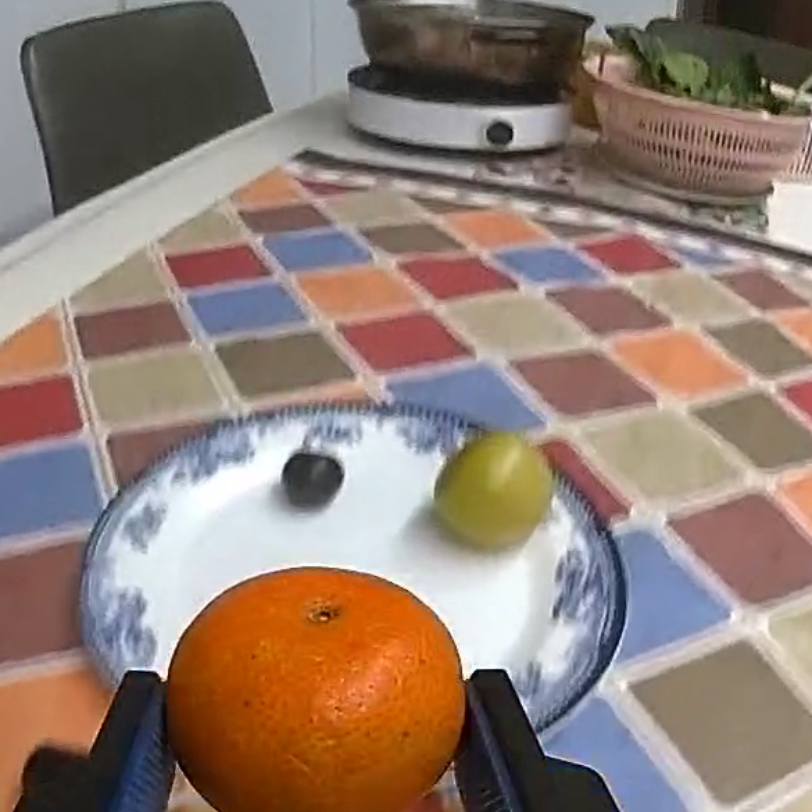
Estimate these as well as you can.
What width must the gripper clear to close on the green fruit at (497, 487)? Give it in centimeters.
5 cm

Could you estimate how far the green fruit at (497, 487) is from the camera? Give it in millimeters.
336 mm

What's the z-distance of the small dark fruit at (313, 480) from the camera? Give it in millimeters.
374 mm

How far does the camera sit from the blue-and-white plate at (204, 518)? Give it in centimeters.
37 cm

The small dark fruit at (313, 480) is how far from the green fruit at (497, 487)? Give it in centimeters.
8 cm

